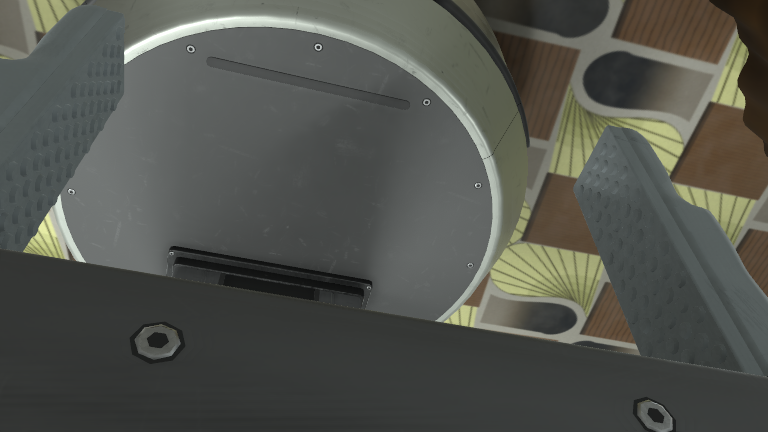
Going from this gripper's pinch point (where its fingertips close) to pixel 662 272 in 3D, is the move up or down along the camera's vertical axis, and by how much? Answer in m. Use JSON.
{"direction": "down", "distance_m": 0.036}

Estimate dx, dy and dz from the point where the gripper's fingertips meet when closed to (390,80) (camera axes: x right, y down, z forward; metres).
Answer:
(0.009, -0.099, 0.437)

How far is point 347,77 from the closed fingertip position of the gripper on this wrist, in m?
0.45

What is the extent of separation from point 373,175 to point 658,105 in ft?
1.56

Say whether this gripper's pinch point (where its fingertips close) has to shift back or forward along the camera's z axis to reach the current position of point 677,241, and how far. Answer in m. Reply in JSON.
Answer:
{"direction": "back", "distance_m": 0.030}

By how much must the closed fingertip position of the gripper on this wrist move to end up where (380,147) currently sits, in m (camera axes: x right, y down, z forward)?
(0.000, -0.042, 0.482)

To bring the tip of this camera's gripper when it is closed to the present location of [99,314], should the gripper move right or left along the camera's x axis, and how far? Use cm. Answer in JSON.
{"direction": "left", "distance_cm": 2.3}

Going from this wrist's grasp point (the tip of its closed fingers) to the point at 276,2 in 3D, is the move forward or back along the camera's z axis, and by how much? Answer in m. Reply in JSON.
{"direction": "forward", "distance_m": 0.405}

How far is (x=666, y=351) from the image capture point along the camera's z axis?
11.5 centimetres

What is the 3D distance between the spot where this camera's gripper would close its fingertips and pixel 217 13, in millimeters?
450

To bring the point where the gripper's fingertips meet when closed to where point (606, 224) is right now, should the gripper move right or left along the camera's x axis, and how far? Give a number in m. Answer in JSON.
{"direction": "right", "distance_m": 0.053}

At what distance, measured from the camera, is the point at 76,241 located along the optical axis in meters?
0.70

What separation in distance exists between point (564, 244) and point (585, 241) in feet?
0.11

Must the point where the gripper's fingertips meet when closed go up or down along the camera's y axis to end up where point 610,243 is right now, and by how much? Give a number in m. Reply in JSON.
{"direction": "down", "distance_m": 0.031}

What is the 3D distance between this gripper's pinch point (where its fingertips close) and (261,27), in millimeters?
439

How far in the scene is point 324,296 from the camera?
2.371 feet

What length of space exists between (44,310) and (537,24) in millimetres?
833

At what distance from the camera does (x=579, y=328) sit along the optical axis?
118.2cm

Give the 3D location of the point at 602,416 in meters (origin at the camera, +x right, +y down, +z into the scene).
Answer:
(0.022, 0.020, 0.065)

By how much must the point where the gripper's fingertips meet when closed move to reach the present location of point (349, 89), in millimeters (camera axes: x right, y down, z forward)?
(-29, -91, 440)
